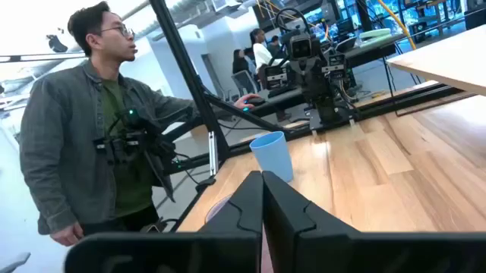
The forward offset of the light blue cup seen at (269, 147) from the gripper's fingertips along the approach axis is 36.9 cm.
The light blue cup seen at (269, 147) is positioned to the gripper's right.
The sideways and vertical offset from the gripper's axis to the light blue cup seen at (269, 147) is 4.5 cm to the right and 13.9 cm down.
